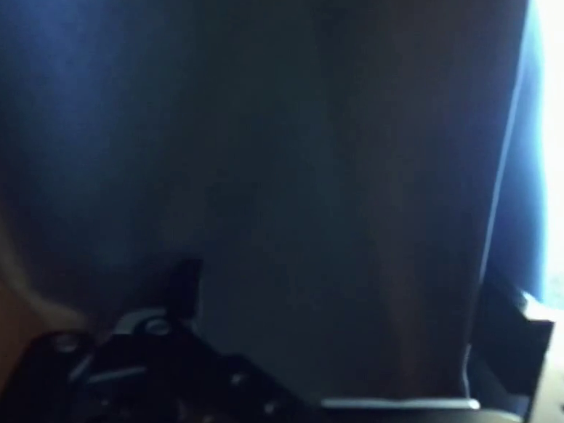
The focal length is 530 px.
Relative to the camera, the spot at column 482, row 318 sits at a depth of 154 mm.
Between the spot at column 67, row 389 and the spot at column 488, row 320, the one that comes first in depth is the spot at column 67, row 389.
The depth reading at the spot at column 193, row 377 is 93 mm.
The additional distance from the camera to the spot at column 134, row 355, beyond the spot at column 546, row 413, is 22 mm.
